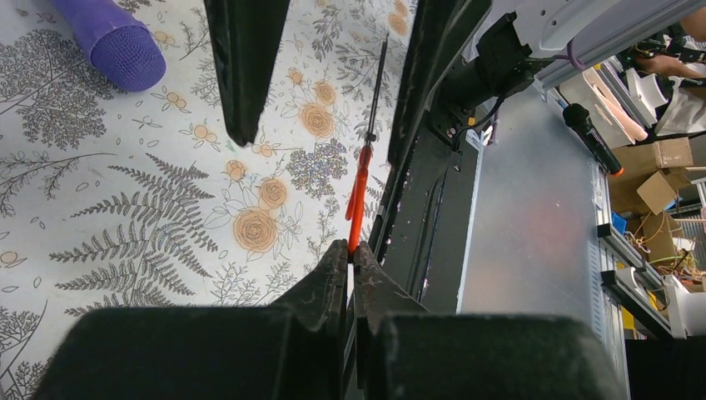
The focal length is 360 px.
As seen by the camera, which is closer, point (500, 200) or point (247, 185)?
point (247, 185)

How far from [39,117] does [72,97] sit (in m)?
0.03

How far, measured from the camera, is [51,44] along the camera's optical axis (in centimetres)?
26.6

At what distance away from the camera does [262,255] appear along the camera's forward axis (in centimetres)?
31.3

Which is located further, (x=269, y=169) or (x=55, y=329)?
(x=269, y=169)

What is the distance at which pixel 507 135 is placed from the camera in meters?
0.64

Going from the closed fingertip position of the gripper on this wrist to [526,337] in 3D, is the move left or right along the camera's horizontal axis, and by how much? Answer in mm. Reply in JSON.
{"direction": "right", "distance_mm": 18}

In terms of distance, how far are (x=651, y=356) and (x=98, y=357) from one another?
1001 millimetres

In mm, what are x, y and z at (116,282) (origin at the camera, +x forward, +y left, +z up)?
(246, 165, -54)

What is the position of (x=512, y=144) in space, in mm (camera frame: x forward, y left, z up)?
(642, -284, 107)

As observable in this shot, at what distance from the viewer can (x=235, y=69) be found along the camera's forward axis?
0.10m

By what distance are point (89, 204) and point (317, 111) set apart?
234 millimetres

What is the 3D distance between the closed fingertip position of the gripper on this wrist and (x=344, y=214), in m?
0.23

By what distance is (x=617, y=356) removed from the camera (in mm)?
636

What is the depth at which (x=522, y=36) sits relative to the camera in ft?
1.44

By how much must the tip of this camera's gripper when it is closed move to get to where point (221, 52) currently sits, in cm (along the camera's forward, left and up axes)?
(-4.9, 3.5, 6.2)

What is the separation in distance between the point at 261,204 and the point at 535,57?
37.8 centimetres

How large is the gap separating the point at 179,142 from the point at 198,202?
5.4cm

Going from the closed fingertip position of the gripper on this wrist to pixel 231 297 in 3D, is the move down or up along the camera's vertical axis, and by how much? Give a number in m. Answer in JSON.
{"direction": "down", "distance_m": 0.056}

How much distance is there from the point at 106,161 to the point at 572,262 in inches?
27.69

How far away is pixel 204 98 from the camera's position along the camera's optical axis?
1.065ft

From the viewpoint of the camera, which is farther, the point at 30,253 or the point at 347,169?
the point at 347,169

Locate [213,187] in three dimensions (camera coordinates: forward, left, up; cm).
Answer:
(30.6, 12.1, 1.4)

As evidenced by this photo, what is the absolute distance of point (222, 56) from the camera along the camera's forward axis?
3.97 inches

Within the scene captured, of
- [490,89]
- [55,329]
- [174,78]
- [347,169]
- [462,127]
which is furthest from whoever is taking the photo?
[462,127]

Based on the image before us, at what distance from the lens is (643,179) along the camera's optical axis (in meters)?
2.61

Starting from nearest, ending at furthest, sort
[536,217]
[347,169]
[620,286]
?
[347,169] → [536,217] → [620,286]
